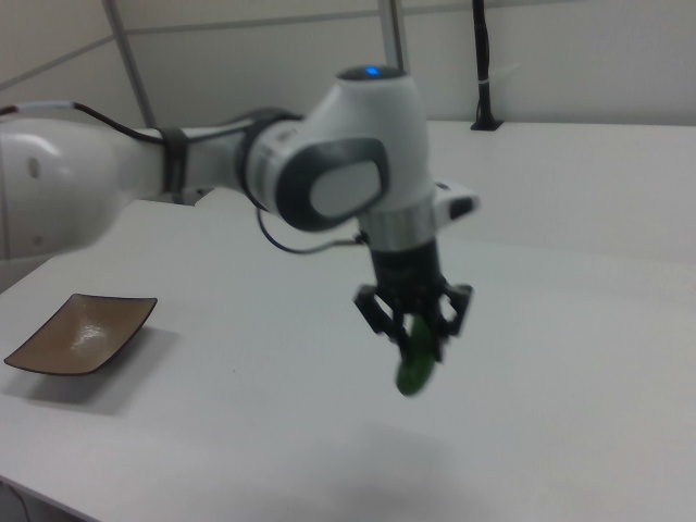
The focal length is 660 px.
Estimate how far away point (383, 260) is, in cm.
69.1
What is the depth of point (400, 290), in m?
0.70
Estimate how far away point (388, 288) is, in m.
0.71
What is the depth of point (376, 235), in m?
0.67
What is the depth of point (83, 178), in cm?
48.5
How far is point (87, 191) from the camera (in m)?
0.49
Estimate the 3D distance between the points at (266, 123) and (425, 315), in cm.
27.3
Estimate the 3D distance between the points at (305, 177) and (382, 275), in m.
0.17
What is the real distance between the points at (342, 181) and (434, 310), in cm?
22.3
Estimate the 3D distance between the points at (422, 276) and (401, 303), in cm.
5.4
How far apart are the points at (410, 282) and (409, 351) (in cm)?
13.2
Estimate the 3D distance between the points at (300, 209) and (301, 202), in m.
0.007
